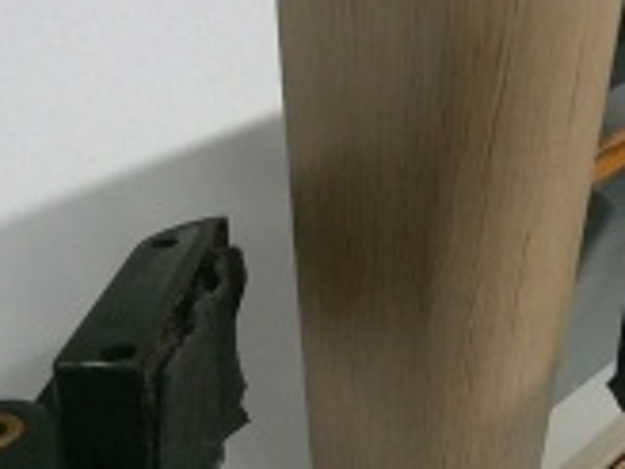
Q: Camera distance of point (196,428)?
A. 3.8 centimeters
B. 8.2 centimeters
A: B
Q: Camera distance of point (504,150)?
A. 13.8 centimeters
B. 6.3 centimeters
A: B
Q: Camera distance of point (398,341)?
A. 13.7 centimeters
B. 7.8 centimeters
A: B
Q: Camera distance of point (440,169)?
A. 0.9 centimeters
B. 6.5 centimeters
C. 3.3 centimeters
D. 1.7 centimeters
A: B
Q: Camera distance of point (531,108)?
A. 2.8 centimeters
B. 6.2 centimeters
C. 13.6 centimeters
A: B
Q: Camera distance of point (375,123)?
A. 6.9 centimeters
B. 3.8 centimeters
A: A
